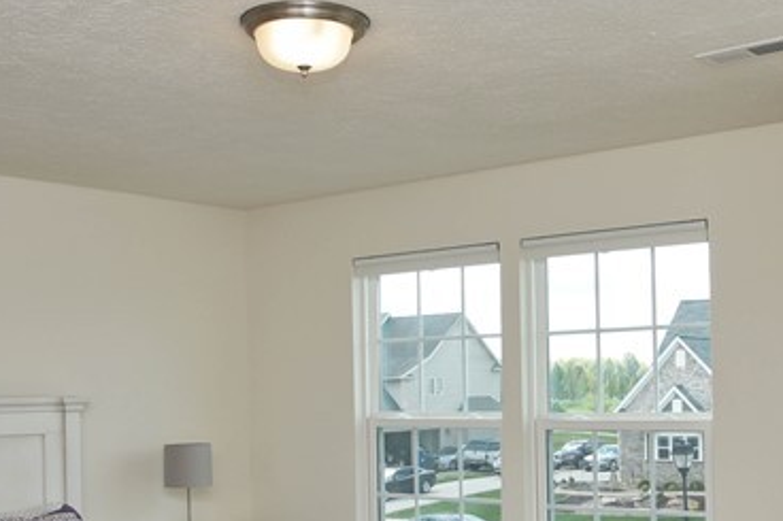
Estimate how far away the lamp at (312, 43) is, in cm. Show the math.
Endpoints: (239, 24), (370, 24)
Real span ≈ 34.4 cm
Span in the image = 370 − 239 = 131 px
Focal length ≈ 1030 px
Depth = focal length × real span / span in the image = 1030 × 34.4 / 131 = 270.5 cm
